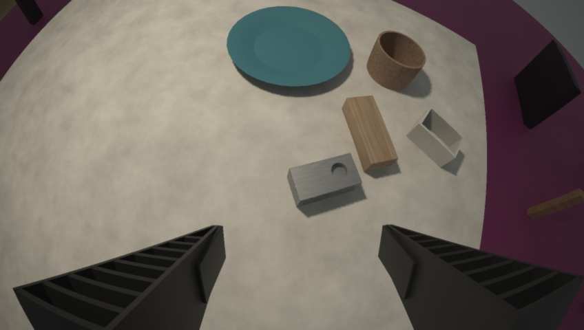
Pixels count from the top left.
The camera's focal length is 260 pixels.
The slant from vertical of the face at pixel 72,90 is 90 deg.
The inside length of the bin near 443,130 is 67 mm.
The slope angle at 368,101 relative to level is 0 deg.
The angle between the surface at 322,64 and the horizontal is 22 deg.
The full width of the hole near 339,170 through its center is 20 mm.
